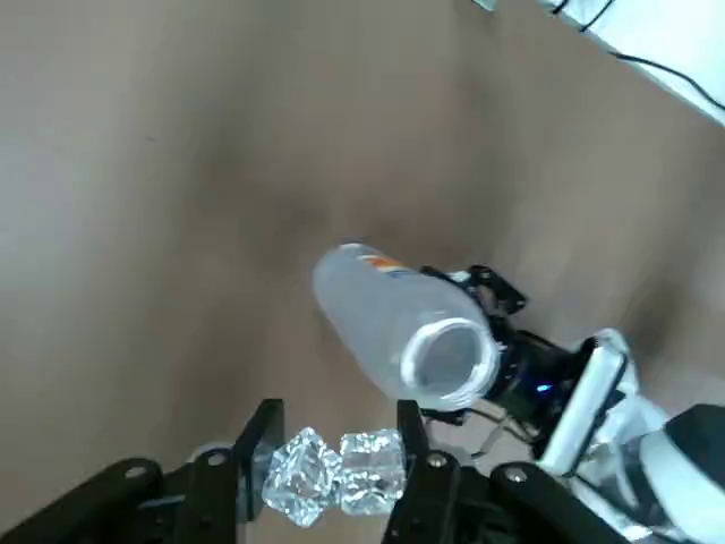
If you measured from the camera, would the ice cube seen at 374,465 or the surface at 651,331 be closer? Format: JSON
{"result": "ice cube seen at 374,465"}
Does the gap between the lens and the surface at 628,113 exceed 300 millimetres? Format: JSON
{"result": true}
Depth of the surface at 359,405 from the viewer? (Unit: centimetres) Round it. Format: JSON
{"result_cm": 52}
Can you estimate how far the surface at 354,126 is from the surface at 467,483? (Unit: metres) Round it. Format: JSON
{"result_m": 0.41}
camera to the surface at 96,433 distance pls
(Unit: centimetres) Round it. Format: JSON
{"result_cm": 44}
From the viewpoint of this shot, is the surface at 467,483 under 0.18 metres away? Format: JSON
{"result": true}
